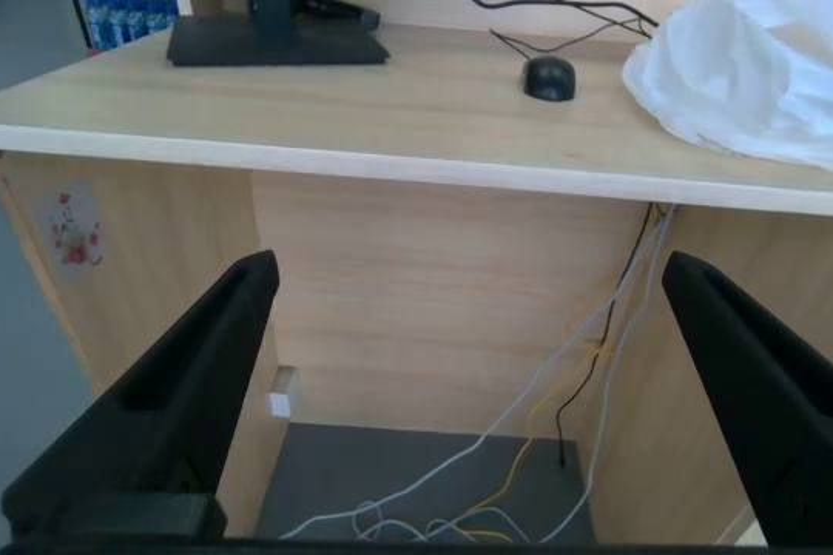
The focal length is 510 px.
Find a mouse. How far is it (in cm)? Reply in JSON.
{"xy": [549, 71], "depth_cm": 51.9}
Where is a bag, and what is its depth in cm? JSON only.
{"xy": [779, 79], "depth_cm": 35.0}
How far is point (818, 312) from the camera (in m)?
0.567
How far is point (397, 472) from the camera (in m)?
1.247
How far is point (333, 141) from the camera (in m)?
0.376
